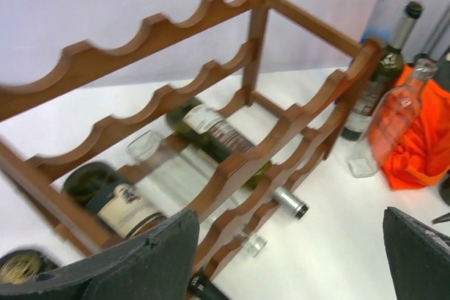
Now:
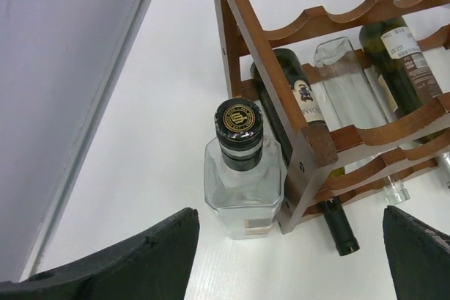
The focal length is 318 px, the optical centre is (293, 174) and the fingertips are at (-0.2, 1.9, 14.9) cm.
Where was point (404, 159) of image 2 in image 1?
[234, 217]
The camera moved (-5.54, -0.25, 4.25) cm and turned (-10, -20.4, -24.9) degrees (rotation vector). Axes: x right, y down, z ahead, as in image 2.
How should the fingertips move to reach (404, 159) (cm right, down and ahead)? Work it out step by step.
Match in image 1: (234, 217)
Lens distortion: small
Without the rotation = (234, 217) rotated by (10, 20.4, 24.9) degrees = (345, 158)
Disparity in x = 345 − 404 = -59 px
Pixels from centre = 345 − 293 = 52 px
Depth = (focal length × move right − pixels from centre × move ahead) / disparity = (318 × (-5.54) − 52 × 4.25) / (-59) = (-1761.72 − 221) / (-59) = -1982.72 / (-59) = 33.6 cm
Right of the camera = (x − centre x) × depth / focal length = (404 − 293) × 33.6 / 318 = 11.7 cm
Down from the camera = (y − centre y) × depth / focal length = (159 − 174) × 33.6 / 318 = -1.6 cm
From the fingertips = (right, down, depth) − fingertips = (11.7, -1.6, 33.6) − (-0.2, 1.9, 14.9) = (11.9, -3.5, 18.7) cm
Between the fingers? no
